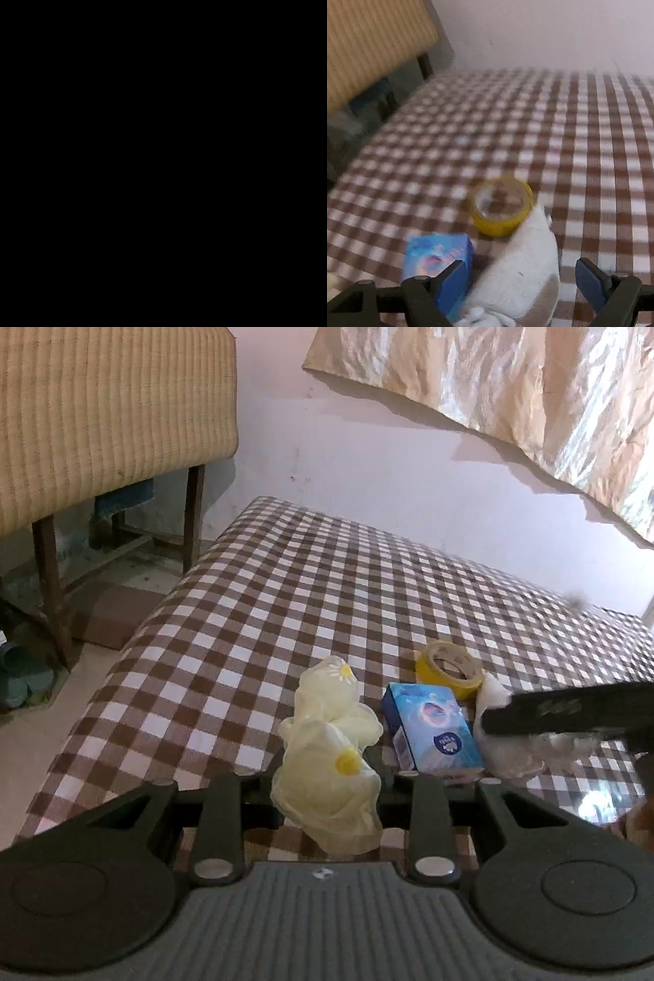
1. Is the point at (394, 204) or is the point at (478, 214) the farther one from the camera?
The point at (394, 204)
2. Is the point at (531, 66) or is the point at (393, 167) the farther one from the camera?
The point at (531, 66)
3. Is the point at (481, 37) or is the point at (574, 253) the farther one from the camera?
The point at (481, 37)
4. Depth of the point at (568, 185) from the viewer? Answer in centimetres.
23.2 centimeters
